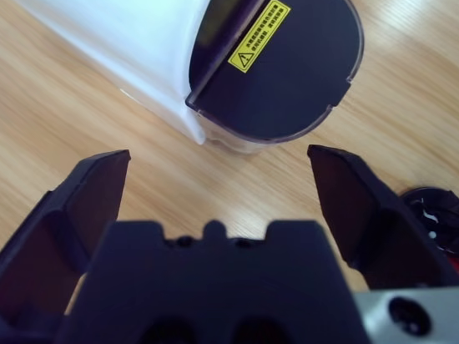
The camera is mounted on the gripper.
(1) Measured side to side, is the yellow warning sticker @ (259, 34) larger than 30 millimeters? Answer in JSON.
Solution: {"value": false}
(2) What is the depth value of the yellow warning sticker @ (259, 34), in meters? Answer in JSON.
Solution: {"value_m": 0.140}
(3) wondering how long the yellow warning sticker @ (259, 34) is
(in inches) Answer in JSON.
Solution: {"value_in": 1.8}
